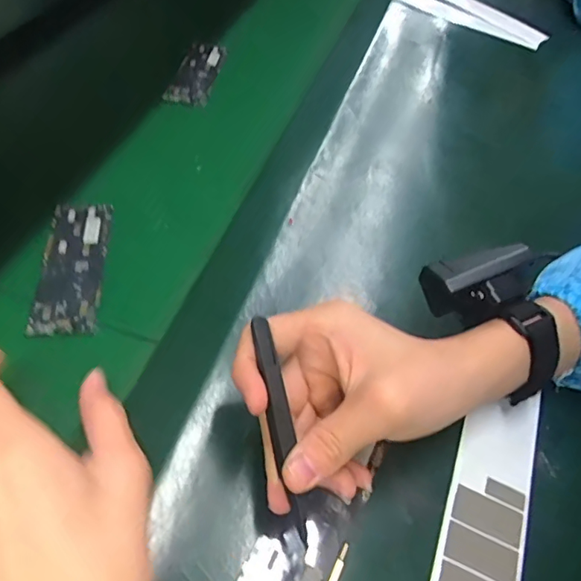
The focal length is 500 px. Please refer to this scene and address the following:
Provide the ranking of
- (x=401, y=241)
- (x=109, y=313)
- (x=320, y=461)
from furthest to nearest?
1. (x=109, y=313)
2. (x=401, y=241)
3. (x=320, y=461)

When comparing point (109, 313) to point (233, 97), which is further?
point (109, 313)

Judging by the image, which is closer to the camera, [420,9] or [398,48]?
[398,48]

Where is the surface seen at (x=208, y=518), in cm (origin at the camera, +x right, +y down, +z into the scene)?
(-5.3, 14.8, 32.4)

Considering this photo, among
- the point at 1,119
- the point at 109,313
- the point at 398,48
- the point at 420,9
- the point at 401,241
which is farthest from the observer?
the point at 109,313

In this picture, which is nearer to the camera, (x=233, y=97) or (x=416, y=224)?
(x=416, y=224)

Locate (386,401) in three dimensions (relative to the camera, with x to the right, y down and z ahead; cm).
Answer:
(4.5, 5.2, 23.3)

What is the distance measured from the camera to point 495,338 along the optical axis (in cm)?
29.0

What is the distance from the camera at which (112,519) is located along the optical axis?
208 mm

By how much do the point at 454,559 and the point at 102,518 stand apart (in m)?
0.186

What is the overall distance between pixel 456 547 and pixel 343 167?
320 mm

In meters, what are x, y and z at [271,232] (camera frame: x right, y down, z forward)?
(-0.015, -0.047, 0.402)

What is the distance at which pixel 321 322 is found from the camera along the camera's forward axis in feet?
0.857

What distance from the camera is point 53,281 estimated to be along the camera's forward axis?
35.6 centimetres

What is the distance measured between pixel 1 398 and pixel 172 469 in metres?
0.102

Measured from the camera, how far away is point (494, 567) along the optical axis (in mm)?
270

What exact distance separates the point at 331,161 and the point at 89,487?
34.7 cm

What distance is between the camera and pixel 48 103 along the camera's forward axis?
2.548ft

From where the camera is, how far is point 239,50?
761 millimetres

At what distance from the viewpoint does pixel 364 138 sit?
1.611ft

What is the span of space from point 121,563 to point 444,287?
0.227m

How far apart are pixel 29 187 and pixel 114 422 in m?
0.707

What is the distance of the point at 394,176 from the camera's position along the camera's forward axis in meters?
0.470
